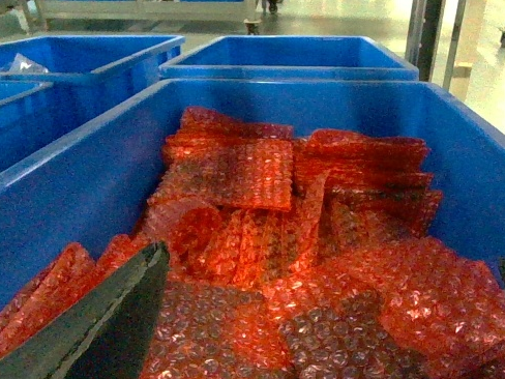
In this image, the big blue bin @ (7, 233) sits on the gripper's left.
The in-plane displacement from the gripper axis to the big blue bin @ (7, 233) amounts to 179mm left and 88mm down.
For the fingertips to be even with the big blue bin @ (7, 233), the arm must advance 109mm.
